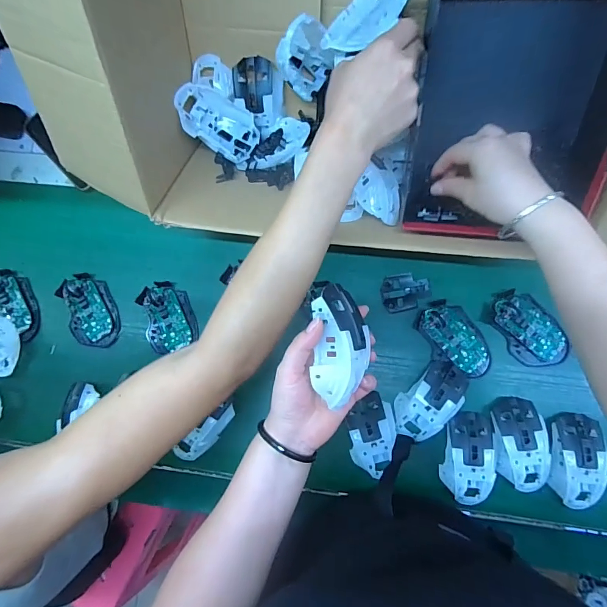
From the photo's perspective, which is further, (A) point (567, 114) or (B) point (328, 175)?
(A) point (567, 114)

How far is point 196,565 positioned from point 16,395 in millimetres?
435

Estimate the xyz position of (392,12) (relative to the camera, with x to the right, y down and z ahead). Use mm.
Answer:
(96, -312, 423)

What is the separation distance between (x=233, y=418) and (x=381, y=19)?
1.711ft

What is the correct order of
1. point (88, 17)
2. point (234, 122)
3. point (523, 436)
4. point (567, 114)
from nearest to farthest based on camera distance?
point (88, 17)
point (567, 114)
point (523, 436)
point (234, 122)

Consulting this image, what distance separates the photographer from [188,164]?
21.92 inches

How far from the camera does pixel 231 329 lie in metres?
0.354

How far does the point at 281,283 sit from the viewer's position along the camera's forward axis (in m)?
0.358

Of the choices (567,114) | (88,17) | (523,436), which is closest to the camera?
(88,17)

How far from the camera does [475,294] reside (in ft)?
1.806

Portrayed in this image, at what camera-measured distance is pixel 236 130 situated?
54.8cm

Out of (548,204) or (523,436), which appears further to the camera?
(523,436)

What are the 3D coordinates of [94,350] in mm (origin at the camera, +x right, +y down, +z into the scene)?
(-317, 71, 597)

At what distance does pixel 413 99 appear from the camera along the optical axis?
1.174 ft

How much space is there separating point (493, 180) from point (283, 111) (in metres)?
0.326

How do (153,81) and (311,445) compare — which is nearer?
(311,445)

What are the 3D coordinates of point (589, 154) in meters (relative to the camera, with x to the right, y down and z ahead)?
(0.313, -0.164, 0.432)

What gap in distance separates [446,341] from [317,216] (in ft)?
0.956

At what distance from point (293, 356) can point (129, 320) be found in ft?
1.193

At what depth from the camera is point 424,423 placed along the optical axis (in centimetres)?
51.2

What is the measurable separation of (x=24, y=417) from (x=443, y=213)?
2.184 ft

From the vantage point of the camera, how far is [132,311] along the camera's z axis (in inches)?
24.05

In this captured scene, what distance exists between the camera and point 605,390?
313mm
